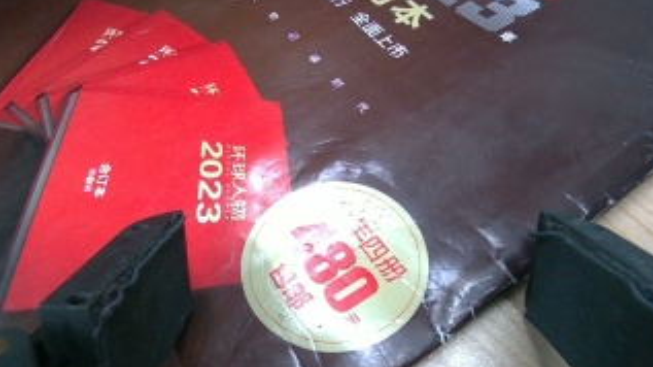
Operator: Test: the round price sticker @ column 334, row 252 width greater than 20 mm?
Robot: yes
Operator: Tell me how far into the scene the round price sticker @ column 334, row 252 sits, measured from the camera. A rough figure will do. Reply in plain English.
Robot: About 105 mm.
